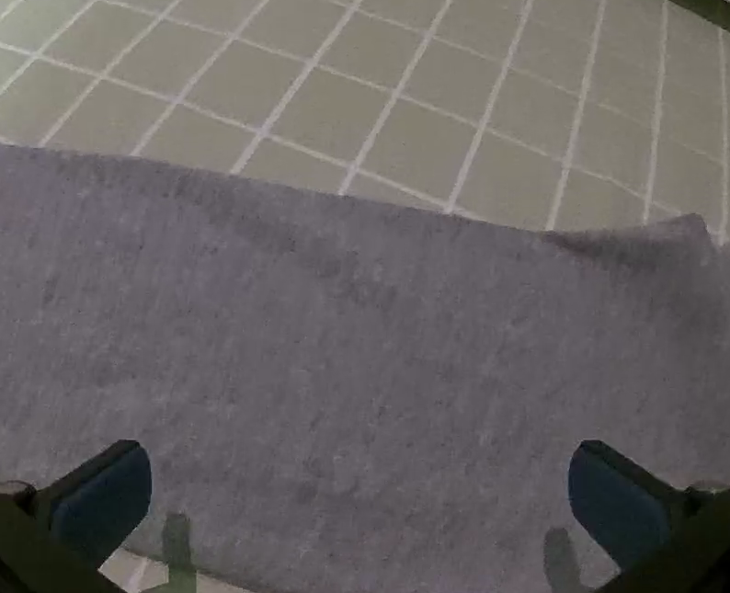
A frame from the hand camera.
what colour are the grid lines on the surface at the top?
Off-white
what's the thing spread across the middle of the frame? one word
Cloth
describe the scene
A large piece of purplish-grey fabric lies mostly flat over a greenish surface with a pale grid pattern. Its far edge is slightly raised or folded near the right side. Two dark gripper fingers with bluish pads poke in from the bottom left and bottom right, and they aren't holding anything.
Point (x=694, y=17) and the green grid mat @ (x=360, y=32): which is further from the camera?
point (x=694, y=17)
